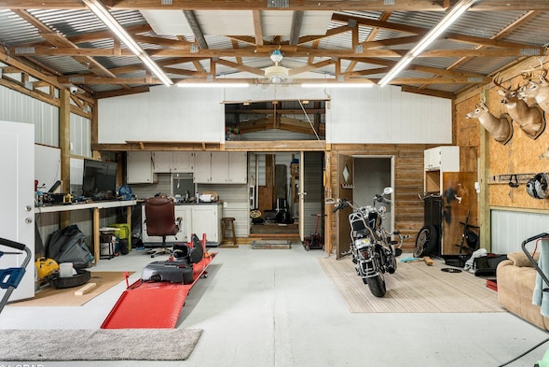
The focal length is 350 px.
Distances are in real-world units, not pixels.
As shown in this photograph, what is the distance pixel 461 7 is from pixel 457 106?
14.9ft

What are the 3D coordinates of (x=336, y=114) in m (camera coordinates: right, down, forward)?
(1.34, -1.50, 7.66)

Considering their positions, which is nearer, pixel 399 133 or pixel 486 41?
pixel 486 41

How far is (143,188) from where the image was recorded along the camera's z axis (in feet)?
29.1

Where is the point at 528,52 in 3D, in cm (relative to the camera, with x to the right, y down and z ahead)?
(352, -180, 486)

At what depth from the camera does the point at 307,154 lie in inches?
406

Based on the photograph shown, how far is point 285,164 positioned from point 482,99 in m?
7.02

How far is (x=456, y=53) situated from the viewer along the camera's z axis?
4.99 m

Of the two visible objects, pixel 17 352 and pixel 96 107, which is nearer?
pixel 17 352

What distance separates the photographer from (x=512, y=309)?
357 cm

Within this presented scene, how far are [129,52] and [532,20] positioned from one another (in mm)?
5322

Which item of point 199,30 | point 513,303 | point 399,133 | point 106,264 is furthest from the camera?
point 399,133

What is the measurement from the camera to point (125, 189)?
775 centimetres

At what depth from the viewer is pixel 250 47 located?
5.90 m

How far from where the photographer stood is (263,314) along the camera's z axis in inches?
143

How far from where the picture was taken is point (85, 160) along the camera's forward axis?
21.0 feet

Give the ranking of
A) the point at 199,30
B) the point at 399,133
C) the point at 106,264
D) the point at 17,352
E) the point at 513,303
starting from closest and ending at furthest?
the point at 17,352 < the point at 513,303 < the point at 199,30 < the point at 106,264 < the point at 399,133

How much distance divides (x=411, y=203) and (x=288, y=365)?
5899 millimetres

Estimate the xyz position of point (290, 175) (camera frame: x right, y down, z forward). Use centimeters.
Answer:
(55, -29, 1225)

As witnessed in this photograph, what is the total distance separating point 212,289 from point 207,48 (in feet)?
11.2

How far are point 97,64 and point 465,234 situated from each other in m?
6.93

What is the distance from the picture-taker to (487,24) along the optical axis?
4.62 m

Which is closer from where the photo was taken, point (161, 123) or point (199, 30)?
point (199, 30)
